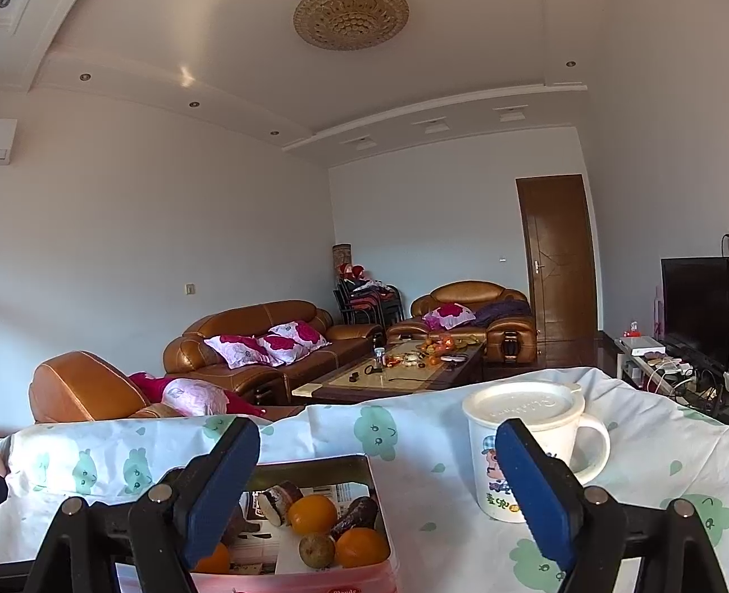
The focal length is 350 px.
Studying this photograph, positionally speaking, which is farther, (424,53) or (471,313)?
(471,313)

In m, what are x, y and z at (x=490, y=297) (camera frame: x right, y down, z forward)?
(1.437, -0.010, 3.766)

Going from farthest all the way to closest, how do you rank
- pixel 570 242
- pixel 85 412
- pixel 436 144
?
pixel 436 144, pixel 570 242, pixel 85 412

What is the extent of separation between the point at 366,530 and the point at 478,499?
0.11 metres

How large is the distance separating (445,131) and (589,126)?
1833 mm

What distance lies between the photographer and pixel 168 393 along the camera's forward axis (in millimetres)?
1271

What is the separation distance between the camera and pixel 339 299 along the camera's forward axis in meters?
4.46

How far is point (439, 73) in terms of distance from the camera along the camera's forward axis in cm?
277.0

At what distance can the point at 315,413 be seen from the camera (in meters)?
0.37

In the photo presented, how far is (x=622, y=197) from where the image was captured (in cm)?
249.9

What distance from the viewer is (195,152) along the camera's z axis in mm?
2878

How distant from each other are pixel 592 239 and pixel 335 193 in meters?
3.62

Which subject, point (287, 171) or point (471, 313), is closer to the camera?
point (471, 313)

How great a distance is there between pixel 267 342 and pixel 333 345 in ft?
2.51

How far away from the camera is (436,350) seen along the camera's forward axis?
2110 millimetres

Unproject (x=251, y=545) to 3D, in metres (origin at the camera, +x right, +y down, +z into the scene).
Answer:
(-0.095, 0.200, 0.216)

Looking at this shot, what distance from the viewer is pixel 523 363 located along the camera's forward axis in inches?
119.63
